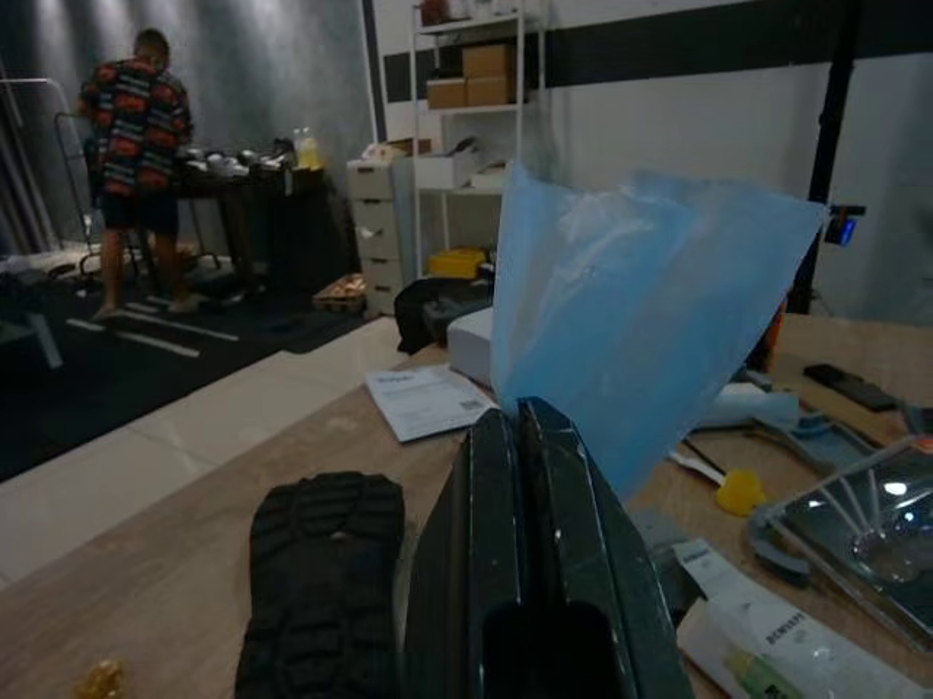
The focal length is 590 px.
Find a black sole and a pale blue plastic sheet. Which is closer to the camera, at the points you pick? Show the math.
Black sole: pixel (325, 538), depth ≈ 35.2 cm
Pale blue plastic sheet: pixel (639, 290), depth ≈ 12.3 cm
Comparison: 12.3 < 35.2
Answer: pale blue plastic sheet
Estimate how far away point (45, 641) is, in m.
0.33
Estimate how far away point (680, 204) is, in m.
0.12
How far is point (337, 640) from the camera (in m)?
0.28
